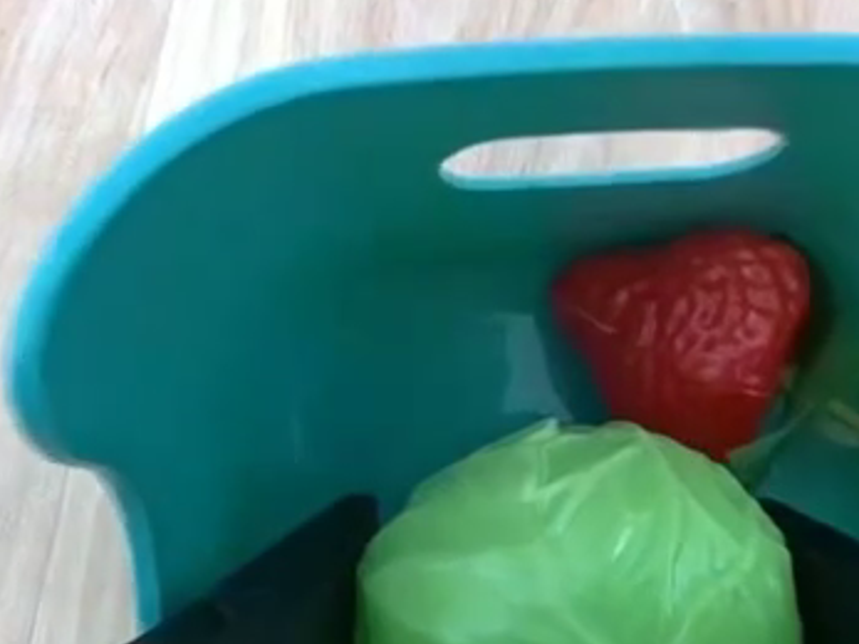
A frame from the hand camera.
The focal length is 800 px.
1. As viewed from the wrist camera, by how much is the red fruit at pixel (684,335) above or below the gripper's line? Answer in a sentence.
I'd say 30 millimeters up.
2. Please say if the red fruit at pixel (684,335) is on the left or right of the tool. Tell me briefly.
Going by the photo, right.
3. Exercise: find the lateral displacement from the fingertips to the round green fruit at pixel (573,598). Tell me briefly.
From here, 3 millimeters left.
